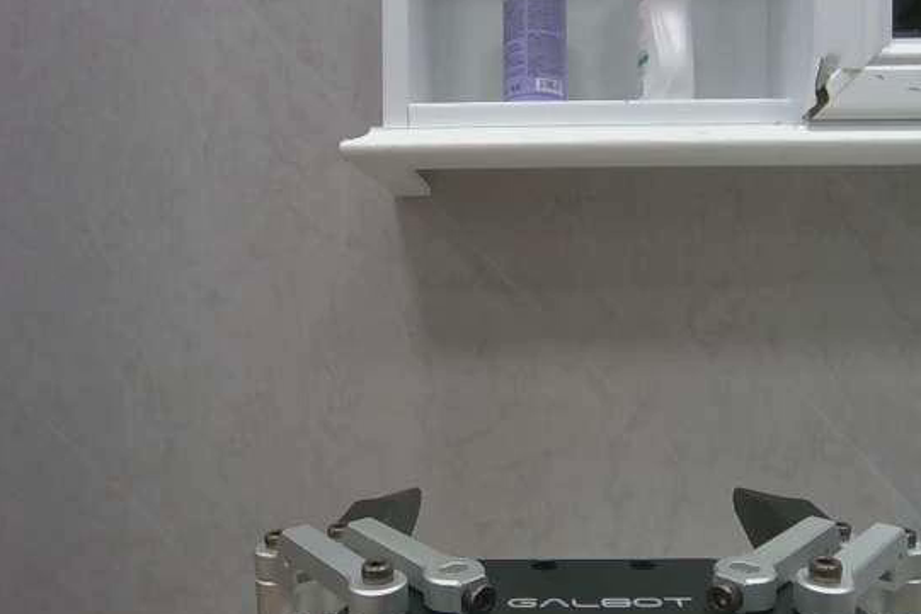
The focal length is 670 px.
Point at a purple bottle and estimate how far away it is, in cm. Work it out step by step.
Pixel: (535, 11)
Edges: (504, 17), (566, 17)
Size in pixels = 566 - 504 = 62 px
Actual size ~ 4.2 cm
Depth = focal length * actual size / size in pixels = 670 * 4.2 / 62 = 45.4 cm
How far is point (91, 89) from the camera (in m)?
0.55
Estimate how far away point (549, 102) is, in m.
0.43
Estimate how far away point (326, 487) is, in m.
0.55
